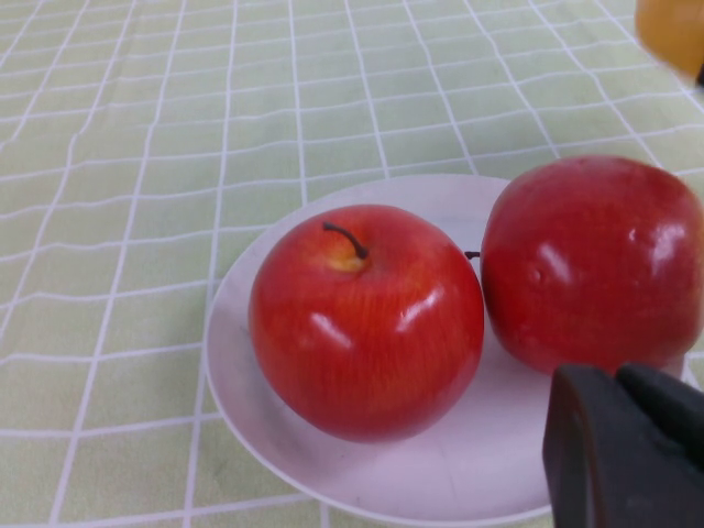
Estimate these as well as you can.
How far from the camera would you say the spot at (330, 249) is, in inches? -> Somewhere near 8.5 in.
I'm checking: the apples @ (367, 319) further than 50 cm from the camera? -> No.
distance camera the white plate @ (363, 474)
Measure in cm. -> Looks like 23.6 cm.
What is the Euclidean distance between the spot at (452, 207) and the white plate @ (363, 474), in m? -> Looks like 0.150 m.
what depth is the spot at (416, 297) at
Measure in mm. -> The spot at (416, 297) sits about 203 mm away.
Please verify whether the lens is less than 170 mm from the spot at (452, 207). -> No.
